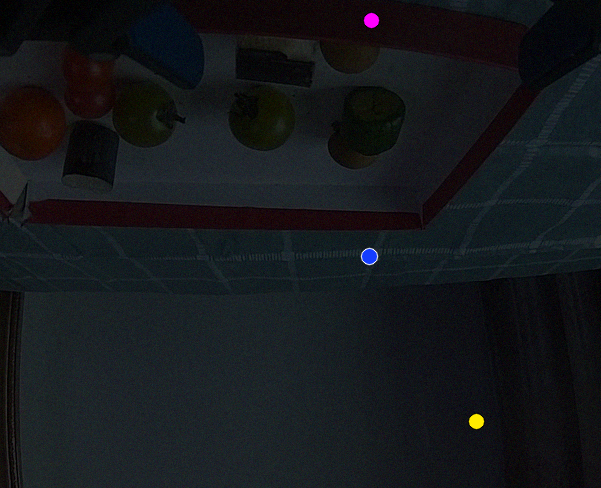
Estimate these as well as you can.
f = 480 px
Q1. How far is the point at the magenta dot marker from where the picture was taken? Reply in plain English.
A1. Around 17.8cm.

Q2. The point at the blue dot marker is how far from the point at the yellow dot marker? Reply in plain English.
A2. Looks like 94.5cm.

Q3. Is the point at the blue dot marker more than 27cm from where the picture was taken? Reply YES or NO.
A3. YES

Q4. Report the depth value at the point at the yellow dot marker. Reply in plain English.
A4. Close to 120.7cm.

